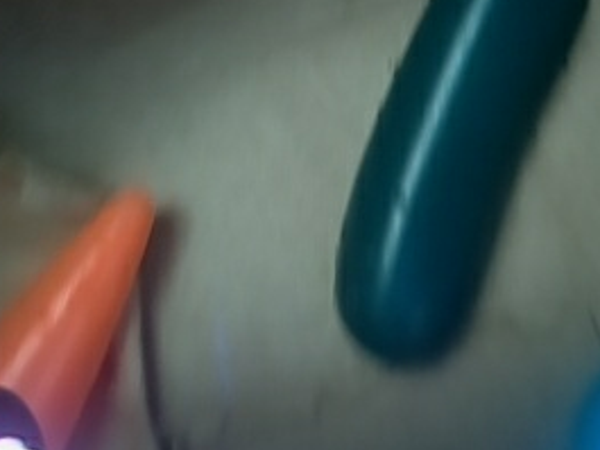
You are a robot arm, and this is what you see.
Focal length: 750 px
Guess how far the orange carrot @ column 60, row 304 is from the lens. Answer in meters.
roughly 0.122 m
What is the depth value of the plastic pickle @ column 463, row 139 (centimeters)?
roughly 11.4 cm
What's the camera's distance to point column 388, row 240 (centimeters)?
roughly 11.5 cm
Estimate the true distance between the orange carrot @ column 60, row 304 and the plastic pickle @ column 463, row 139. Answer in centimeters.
roughly 7.0 cm
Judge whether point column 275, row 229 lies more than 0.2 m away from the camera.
nope
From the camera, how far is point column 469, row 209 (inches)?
roughly 4.6 in
